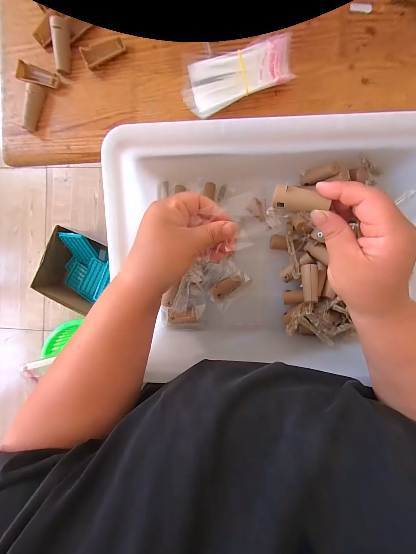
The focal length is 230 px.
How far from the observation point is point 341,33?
255mm

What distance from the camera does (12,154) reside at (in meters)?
0.287

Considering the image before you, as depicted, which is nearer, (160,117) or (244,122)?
(244,122)

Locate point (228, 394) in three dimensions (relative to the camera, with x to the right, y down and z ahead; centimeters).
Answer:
(1.7, 9.8, 19.4)

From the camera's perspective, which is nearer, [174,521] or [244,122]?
[174,521]

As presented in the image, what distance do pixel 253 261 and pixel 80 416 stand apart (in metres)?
0.284

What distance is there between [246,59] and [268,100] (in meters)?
0.045

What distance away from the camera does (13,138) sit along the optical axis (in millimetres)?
288

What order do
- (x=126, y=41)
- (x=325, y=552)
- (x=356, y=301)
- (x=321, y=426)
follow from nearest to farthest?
(x=325, y=552) < (x=321, y=426) < (x=356, y=301) < (x=126, y=41)

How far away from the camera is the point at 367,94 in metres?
0.257

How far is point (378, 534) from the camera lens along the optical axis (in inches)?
5.11

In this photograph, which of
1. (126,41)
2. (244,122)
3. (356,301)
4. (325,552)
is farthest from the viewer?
(126,41)

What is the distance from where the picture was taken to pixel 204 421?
173 millimetres

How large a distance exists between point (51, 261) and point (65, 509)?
0.764 metres

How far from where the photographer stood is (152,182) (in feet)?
1.113

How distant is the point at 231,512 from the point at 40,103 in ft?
1.420

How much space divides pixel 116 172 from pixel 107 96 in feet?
0.365

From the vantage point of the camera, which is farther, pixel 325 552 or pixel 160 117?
pixel 160 117

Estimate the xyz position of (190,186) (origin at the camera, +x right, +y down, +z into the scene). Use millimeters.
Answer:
(-26, -135, 347)

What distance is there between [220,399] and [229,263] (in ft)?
0.673

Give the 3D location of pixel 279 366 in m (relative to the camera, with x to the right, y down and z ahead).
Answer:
(0.071, 0.090, 0.234)

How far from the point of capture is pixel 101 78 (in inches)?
11.01

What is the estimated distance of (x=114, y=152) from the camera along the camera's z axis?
24.6 centimetres
